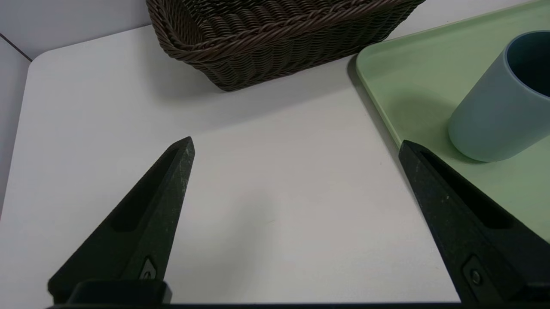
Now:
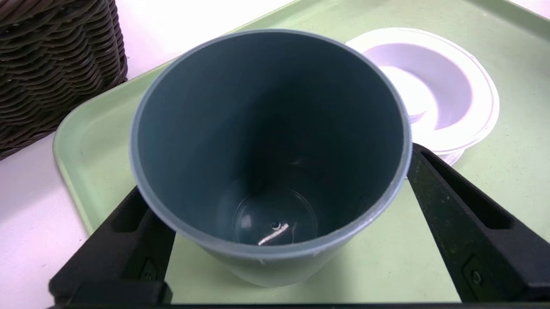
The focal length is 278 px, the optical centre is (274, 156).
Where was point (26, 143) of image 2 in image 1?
[334, 59]
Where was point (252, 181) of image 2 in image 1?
hidden
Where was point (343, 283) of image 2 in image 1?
[512, 174]
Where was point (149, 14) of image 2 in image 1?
out of view
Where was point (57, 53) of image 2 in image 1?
[395, 16]
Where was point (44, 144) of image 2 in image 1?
[340, 62]
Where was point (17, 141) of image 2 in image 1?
[334, 56]
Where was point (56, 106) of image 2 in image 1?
[359, 42]
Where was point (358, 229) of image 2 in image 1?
out of view
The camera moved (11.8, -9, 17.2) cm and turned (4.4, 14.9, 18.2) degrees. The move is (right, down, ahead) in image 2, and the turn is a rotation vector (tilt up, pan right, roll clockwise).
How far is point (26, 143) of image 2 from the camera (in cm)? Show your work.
Same point in image 1: (334, 59)
Lens distortion: small
With the camera's turn undone = (334, 59) rotated by (-4.4, -14.9, -18.2) degrees = (233, 81)
Shift in x = 233 - 26 = 207 px
Pixels from centre = 233 - 274 = -41 px
Depth = (focal length * move right - pixels from centre * move ahead) / shift = (278 * 11.8 - (-41) * 17.2) / 207 = (3280.4 - (-705.2)) / 207 = 3985.6 / 207 = 19.3 cm
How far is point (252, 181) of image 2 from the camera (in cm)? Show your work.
Same point in image 1: hidden, so can't triangulate
Depth ~ 15.1 cm
